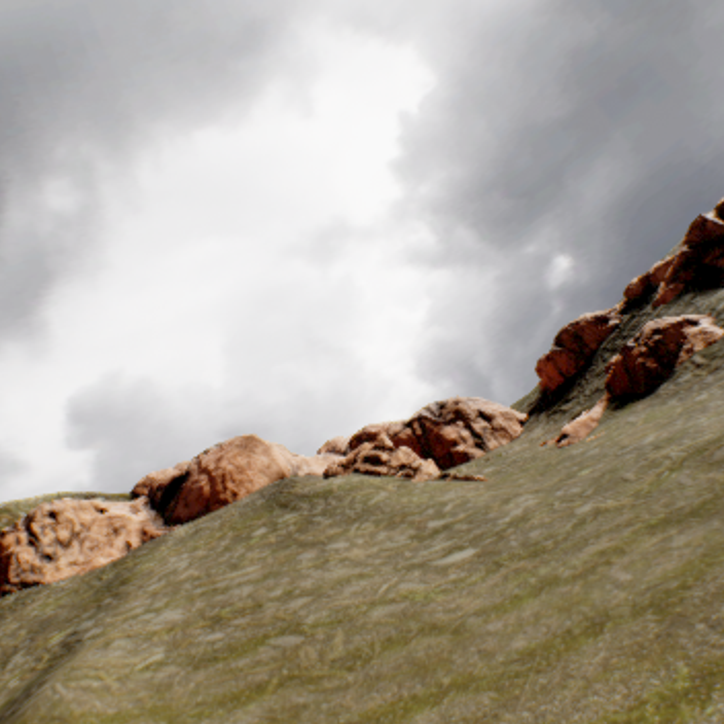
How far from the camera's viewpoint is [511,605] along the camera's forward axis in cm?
1494

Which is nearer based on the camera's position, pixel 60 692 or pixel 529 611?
pixel 529 611

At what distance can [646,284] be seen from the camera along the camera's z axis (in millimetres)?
44774

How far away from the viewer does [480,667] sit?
12.3 meters

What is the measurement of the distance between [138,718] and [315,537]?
13.9 metres

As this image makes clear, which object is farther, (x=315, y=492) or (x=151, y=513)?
(x=151, y=513)

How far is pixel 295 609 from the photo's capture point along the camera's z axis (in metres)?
19.6

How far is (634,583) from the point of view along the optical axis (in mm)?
13067

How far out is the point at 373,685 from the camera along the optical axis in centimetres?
1311

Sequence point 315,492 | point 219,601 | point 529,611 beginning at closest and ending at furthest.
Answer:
1. point 529,611
2. point 219,601
3. point 315,492

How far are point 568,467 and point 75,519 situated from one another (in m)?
37.9

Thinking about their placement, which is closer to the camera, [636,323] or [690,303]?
[690,303]

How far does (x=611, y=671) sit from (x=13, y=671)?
2283 centimetres

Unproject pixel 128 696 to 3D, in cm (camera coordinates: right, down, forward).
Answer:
(-548, 780, 1600)

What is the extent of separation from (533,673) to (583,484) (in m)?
12.4

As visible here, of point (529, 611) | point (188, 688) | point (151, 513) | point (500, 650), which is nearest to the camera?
point (500, 650)

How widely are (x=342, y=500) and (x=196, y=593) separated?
9.45 m

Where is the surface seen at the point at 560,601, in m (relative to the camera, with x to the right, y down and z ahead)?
(4.08, 4.89, 13.90)

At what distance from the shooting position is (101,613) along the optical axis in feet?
88.4

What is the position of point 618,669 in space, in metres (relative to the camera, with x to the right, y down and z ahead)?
(3.88, 4.63, 10.32)

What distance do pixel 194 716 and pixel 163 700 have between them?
64.1 inches

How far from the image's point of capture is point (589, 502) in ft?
66.6

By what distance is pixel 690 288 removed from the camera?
1505 inches
